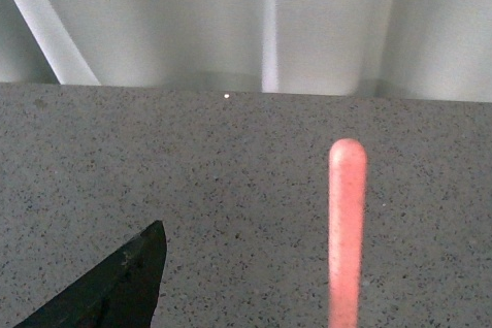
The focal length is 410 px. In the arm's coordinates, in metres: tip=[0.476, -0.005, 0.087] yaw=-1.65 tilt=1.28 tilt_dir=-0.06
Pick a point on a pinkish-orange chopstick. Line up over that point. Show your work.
Pinkish-orange chopstick: pixel (347, 258)
Spot straight below the gripper: (324, 231)
Offset right in the picture ≈ 0.004 m
Offset up in the picture ≈ -0.010 m
Picture right, in the arm's axes = (cos(yaw), sin(yaw)) = (cos(-1.65), sin(-1.65)) = (-0.079, -0.997)
Picture up, in the arm's axes = (-sin(yaw), cos(yaw)) = (0.997, -0.079)
Move = offset right × picture right + offset up × picture up = 0.004 × (-0.079, -0.997) + (-0.010) × (0.997, -0.079) = (-0.010, -0.003) m
New position = tip + move = (0.476, -0.005) + (-0.010, -0.003) = (0.466, -0.008) m
Distance to move = √((-0.010)² + (-0.003)²) = 0.010 m
Lined up before moving (within 0.02 m)? 0.010 < 0.02, so yes
